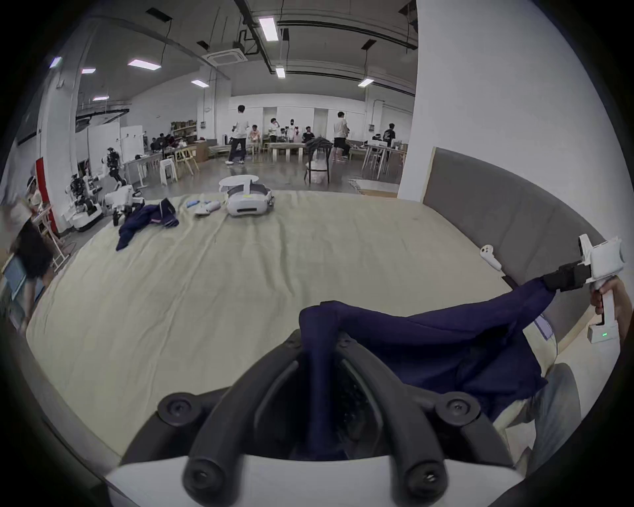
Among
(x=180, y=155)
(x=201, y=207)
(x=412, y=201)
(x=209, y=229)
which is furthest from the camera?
(x=180, y=155)

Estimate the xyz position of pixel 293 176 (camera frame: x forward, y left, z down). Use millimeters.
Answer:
(3418, 467, -1500)

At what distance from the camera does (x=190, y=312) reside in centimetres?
31.3

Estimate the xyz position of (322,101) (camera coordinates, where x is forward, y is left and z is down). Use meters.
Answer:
(5.198, -0.172, -5.393)

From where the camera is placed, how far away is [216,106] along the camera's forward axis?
15.768 feet

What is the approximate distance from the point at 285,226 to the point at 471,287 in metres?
0.631

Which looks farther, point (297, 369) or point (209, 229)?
point (209, 229)

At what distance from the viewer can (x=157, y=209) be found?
579 mm

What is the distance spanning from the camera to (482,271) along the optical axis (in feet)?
1.650

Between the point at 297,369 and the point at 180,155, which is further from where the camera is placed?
the point at 180,155

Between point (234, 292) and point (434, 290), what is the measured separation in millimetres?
480

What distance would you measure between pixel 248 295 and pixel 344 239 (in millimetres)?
341

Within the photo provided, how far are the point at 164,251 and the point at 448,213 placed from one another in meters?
1.277

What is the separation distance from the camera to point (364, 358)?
0.078m

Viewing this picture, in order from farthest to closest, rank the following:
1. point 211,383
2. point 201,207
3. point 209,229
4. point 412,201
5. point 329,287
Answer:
point 412,201 > point 201,207 > point 209,229 > point 329,287 > point 211,383

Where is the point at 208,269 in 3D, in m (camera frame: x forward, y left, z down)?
(0.417, 0.272, 0.038)

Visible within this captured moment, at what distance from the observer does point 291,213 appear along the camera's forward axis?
2.361ft

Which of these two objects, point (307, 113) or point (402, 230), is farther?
point (307, 113)

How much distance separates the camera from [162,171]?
2.848 meters

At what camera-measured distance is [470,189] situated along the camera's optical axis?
0.676 m

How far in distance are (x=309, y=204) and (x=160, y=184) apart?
4319 mm

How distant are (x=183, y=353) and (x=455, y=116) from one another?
1.514m

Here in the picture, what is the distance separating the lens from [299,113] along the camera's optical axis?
540.3 cm
